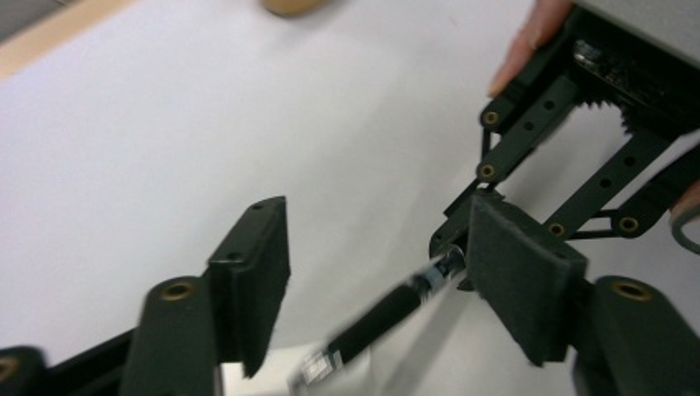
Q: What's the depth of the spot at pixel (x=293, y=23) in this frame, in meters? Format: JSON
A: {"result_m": 0.316}
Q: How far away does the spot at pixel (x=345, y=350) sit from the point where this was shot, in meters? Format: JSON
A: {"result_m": 0.151}
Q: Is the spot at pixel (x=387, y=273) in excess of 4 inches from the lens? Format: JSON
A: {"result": true}
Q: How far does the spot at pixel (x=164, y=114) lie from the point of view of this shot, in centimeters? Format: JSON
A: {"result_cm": 26.5}
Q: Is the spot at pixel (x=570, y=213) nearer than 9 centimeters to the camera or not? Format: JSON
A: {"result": false}
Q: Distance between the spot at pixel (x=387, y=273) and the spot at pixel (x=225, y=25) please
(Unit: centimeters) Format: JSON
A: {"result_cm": 26.7}
